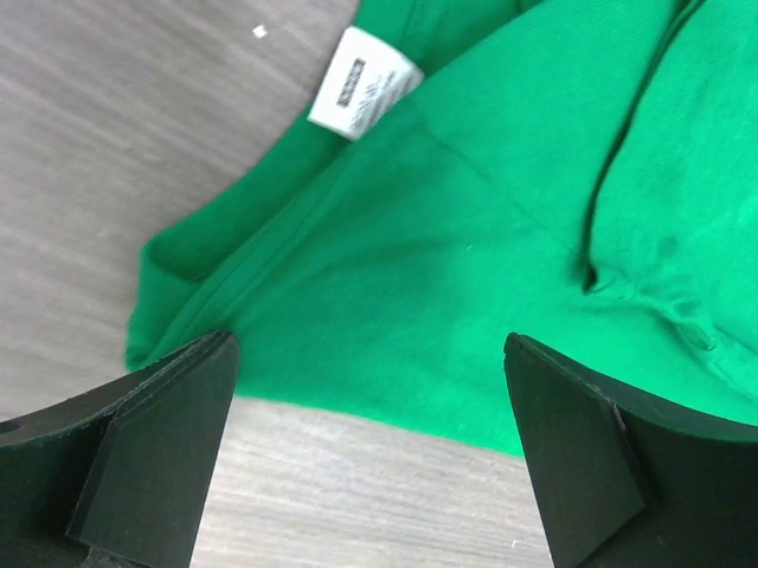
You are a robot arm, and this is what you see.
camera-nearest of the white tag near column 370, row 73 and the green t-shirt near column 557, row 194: The white tag.
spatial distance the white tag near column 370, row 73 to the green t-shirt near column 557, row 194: 9.0 centimetres.
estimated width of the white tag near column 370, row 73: 2.3 centimetres.
